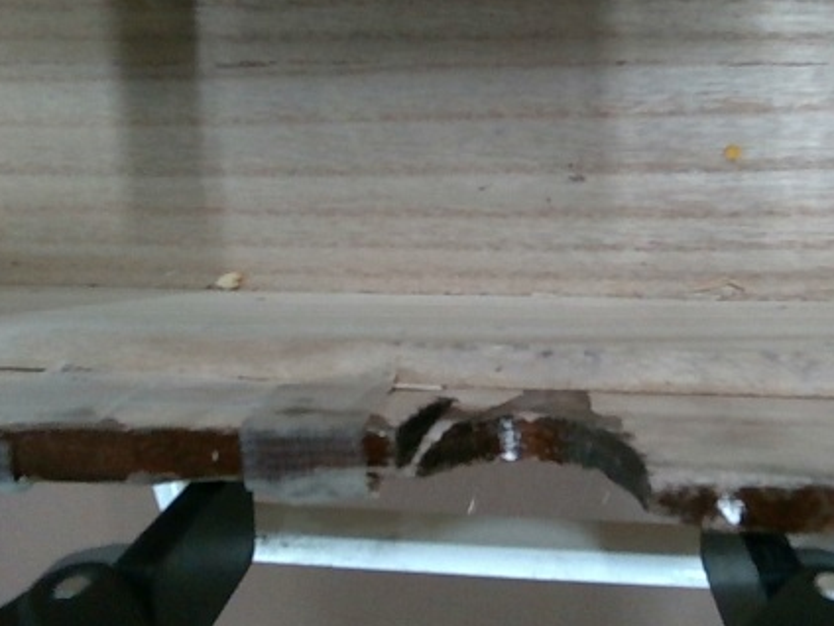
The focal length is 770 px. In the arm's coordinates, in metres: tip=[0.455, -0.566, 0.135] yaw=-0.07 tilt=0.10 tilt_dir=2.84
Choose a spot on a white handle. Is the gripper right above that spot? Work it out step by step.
White handle: pixel (541, 558)
Spot straight below the gripper: (499, 443)
Offset right in the image ≈ 0.009 m
Offset up in the image ≈ -0.037 m
Image right, in the arm's axes = (cos(yaw), sin(yaw)) = (cos(-0.07), sin(-0.07)) = (0.998, -0.070)
Image up, in the arm's axes = (-sin(yaw), cos(yaw)) = (0.070, 0.998)
Move = offset right · image right + offset up · image up = 0.009 · (0.998, -0.070) + (-0.037) · (0.070, 0.998) = (0.006, -0.038) m
Target = tip + move = (0.455, -0.566) + (0.006, -0.038) = (0.461, -0.604) m
Length of the move = √(0.006² + (-0.038)²) = 0.038 m
Lined up (within 0.02 m)? 0.038 ≥ 0.02, so no
